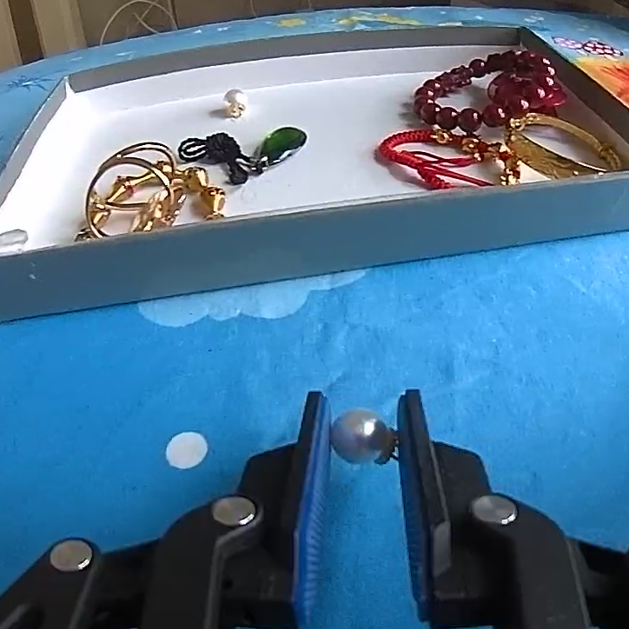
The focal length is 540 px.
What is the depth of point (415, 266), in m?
0.200
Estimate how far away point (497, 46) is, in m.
0.318
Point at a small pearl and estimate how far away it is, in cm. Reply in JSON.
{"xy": [234, 104], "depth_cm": 27.4}
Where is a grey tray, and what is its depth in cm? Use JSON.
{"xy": [333, 246], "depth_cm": 18.4}
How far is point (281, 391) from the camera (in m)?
0.161
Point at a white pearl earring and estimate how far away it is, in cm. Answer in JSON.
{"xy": [354, 436], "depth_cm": 11.4}
